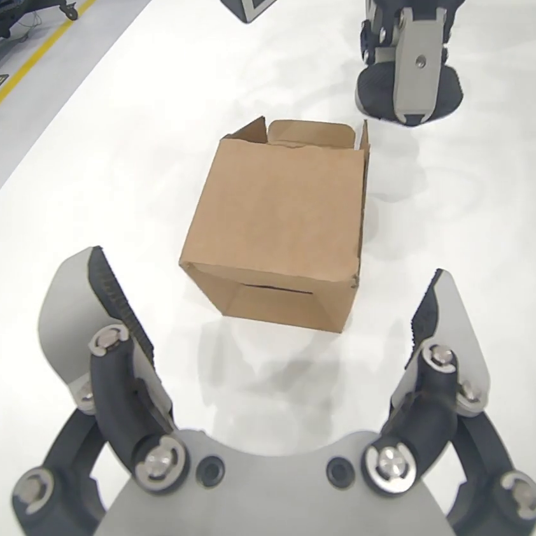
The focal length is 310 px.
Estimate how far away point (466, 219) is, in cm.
22.8
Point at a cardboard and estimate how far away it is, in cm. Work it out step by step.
Pixel: (273, 246)
Edge pixels: (194, 216), (361, 228)
Size in pixels = √((361 - 194)² + (228 - 216)²) = 167 px
Physical size ≈ 8.1 cm
Distance = focal length · physical size / size in pixels = 310 · 8.1 / 167 = 15.0 cm
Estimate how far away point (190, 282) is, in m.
0.221
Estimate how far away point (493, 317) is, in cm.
19.3
